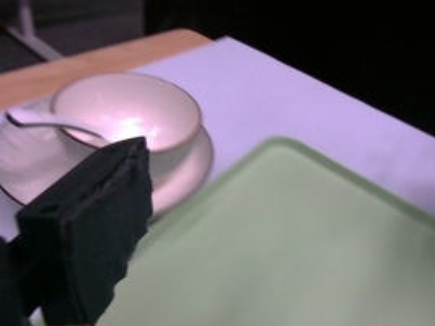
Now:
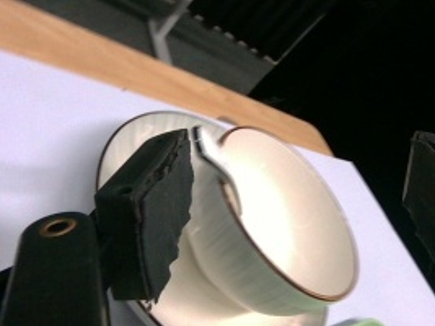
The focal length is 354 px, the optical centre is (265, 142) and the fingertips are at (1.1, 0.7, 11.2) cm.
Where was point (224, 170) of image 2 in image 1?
[57, 123]
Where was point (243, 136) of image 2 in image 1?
[75, 90]
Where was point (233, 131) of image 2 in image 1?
[61, 90]
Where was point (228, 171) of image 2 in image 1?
[64, 121]
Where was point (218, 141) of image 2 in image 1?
[49, 109]
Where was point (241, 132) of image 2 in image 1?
[70, 86]
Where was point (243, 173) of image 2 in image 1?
[86, 112]
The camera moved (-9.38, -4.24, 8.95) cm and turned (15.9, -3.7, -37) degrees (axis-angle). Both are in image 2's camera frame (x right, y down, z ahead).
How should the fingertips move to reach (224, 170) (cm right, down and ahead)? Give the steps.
Same point in image 1: (57, 123)
Lens distortion: small
Without the rotation = (57, 123) rotated by (-15.9, 3.7, 37) degrees = (110, 105)
Shift in x = 110 - 224 = -114 px
Pixels from centre = 110 - 265 = -155 px
Depth = (focal length * move right - pixels from centre * move ahead) / shift = (354 * (-9.38) - (-155) * 8.95) / (-114) = (-3320.52 - (-1387.25)) / (-114) = -1933.27 / (-114) = 17.0 cm
Right of the camera = (x - centre x) * depth / focal length = (224 - 265) * 17.0 / 354 = -2.0 cm
Down from the camera = (y - centre y) * depth / focal length = (170 - 142) * 17.0 / 354 = 1.3 cm
From the fingertips = (right, down, depth) - fingertips = (-2.0, 1.3, 17.0) - (1.1, 0.7, 11.2) = (-3.1, 0.6, 5.8) cm
Is that point where the fingertips would close? no
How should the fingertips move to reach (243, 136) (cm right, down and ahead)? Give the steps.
Same point in image 1: (75, 90)
Lens distortion: small
Without the rotation = (75, 90) rotated by (-15.9, 3.7, 37) degrees = (144, 92)
Shift in x = 144 - 243 = -99 px
Pixels from centre = 144 - 265 = -121 px
Depth = (focal length * move right - pixels from centre * move ahead) / shift = (354 * (-9.38) - (-121) * 8.95) / (-99) = (-3320.52 - (-1082.95)) / (-99) = -2237.57 / (-99) = 22.6 cm
Right of the camera = (x - centre x) * depth / focal length = (243 - 265) * 22.6 / 354 = -1.4 cm
Down from the camera = (y - centre y) * depth / focal length = (136 - 142) * 22.6 / 354 = -0.4 cm
From the fingertips = (right, down, depth) - fingertips = (-1.4, -0.4, 22.6) - (1.1, 0.7, 11.2) = (-2.5, -1.1, 11.4) cm
Is that point where the fingertips would close? no
